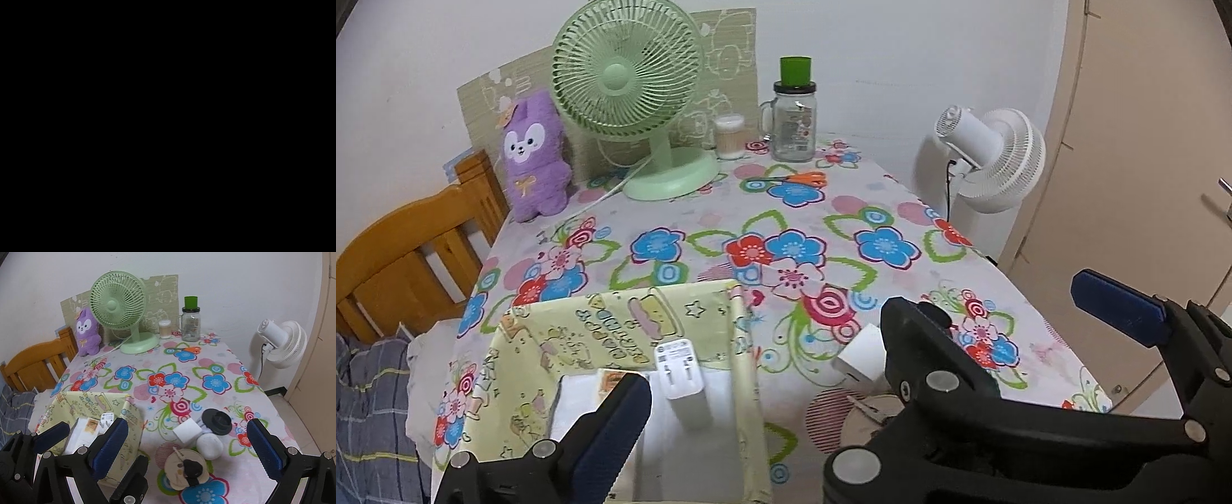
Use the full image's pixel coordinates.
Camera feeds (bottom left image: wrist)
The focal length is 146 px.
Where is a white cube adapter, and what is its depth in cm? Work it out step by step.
Pixel: (188, 431)
Opposite edges: (178, 439), (198, 425)
Size in the image = √((198 − 178)² + (439 − 425)²) = 24 px
True size ≈ 4.6 cm
Depth = focal length × true size / size in the image = 146 × 4.6 / 24 = 28.0 cm
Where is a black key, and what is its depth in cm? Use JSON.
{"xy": [193, 469], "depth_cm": 21.2}
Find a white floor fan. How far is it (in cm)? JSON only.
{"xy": [280, 342], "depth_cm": 62.2}
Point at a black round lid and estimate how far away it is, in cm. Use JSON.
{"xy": [216, 420], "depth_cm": 27.8}
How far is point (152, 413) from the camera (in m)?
0.324
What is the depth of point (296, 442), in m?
0.888
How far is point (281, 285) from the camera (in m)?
0.595
